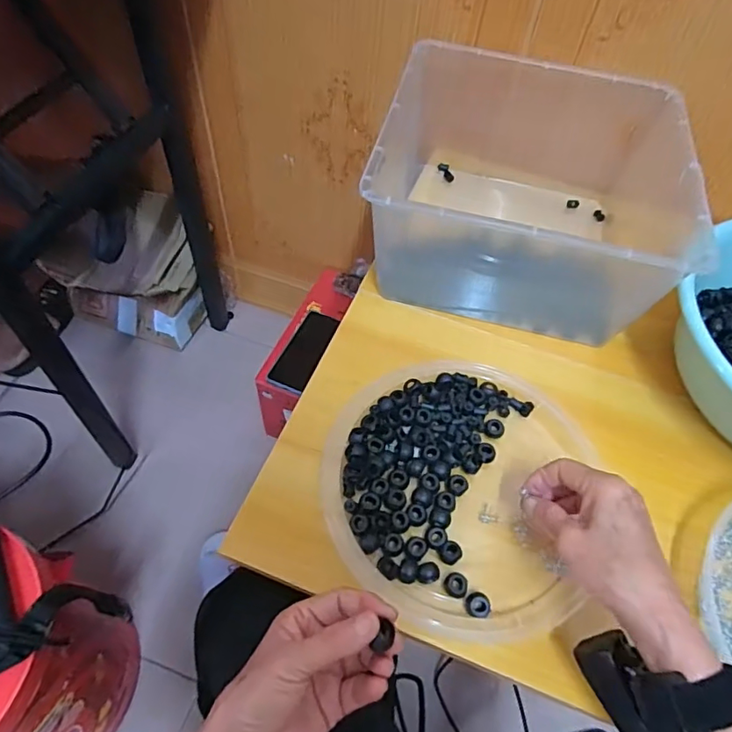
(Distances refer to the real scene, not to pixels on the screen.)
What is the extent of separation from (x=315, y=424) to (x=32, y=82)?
514 millimetres

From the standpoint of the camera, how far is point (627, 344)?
540 mm

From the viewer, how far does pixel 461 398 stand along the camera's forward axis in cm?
48.3

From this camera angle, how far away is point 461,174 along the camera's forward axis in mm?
686

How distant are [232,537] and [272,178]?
25.88 inches

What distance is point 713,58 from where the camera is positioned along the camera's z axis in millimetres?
550

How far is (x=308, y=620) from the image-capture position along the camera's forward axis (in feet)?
1.08

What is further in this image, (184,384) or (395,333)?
(184,384)

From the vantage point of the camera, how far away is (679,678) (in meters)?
0.28

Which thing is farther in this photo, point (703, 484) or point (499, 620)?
point (703, 484)

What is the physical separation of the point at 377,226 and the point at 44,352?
1.554 feet

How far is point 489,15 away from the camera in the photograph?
1.929 feet

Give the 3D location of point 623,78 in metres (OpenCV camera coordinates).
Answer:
(0.287, -0.320, 0.584)

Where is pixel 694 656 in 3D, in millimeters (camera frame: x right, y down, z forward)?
(175, 155, 280)

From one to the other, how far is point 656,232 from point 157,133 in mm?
656

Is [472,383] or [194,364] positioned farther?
[194,364]

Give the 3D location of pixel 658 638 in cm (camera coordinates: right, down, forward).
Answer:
(16.2, 15.1, 29.0)

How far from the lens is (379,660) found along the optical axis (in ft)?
1.00

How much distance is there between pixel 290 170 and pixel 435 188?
29.8cm

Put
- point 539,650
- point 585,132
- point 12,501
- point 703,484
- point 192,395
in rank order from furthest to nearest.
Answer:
point 192,395, point 12,501, point 585,132, point 703,484, point 539,650

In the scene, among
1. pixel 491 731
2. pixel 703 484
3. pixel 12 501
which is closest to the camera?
pixel 703 484

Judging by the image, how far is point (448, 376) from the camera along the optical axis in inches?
19.36

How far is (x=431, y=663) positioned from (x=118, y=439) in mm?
599
